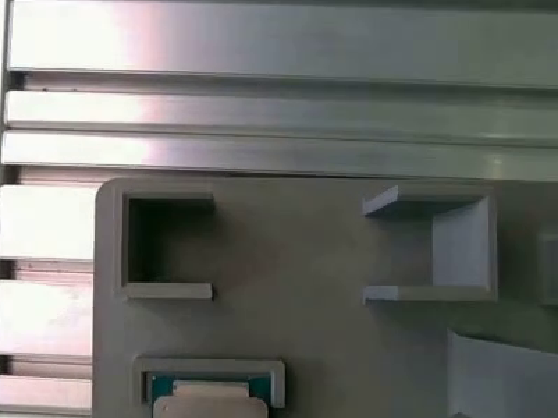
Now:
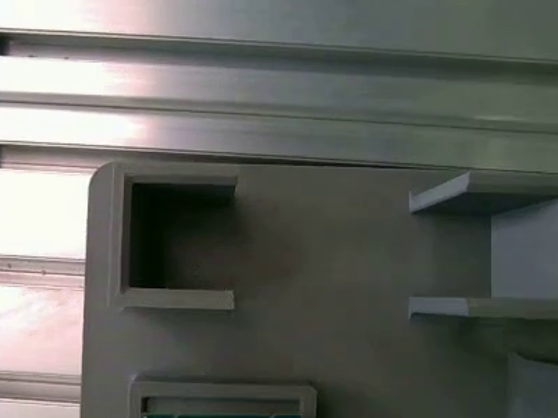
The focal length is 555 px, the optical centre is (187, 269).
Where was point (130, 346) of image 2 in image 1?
[132, 331]
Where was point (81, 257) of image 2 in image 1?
[90, 257]
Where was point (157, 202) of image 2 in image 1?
[152, 212]
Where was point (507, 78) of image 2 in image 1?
[447, 99]
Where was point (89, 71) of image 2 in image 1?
[94, 102]
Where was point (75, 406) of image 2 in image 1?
[88, 382]
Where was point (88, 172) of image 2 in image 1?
[95, 186]
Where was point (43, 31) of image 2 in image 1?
[55, 69]
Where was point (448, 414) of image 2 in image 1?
[398, 383]
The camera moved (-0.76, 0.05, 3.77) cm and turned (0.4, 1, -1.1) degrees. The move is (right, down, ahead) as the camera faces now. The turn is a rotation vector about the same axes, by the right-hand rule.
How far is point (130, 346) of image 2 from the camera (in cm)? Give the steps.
Match in image 1: (132, 331)
Lens distortion: small
Without the rotation = (132, 331) rotated by (-0.4, -1, 1.1) degrees = (121, 334)
Disparity in y = 334 − 346 = -12 px
Pixels from centre = 334 − 269 = 65 px
Depth = (focal length × move down − pixels from centre × move ahead) ÷ disparity = (555 × 0.05 − 65 × 3.77) ÷ (-12) = (27.75 − 245.05) ÷ (-12) = -217.3 ÷ (-12) = 18.1 cm
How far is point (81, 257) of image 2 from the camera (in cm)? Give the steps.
Match in image 1: (90, 257)
Lens distortion: small
Without the rotation = (90, 257) rotated by (-0.4, -1, 1.1) degrees = (80, 259)
Disparity in y = 259 − 257 = 2 px, too small to triangulate
Depth ≈ 19.2 cm
